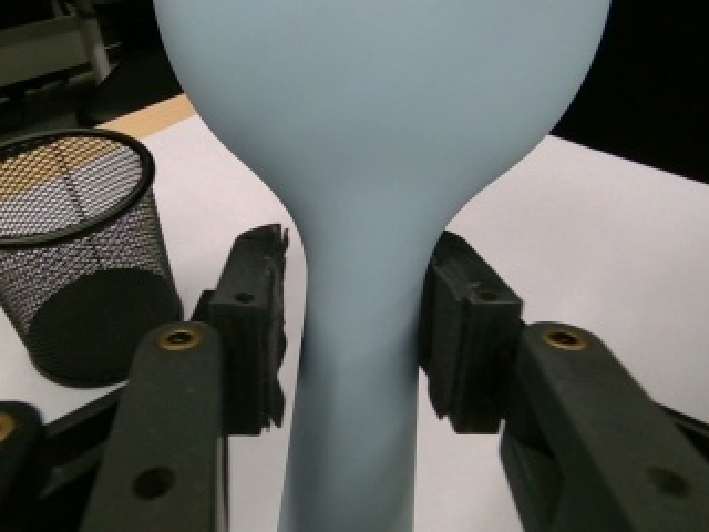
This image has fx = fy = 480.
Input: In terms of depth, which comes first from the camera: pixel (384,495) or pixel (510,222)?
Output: It's pixel (384,495).
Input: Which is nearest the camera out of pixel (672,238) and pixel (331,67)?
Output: Going with pixel (331,67).
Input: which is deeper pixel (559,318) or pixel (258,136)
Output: I think pixel (559,318).
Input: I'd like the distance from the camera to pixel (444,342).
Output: 0.084 m or so.
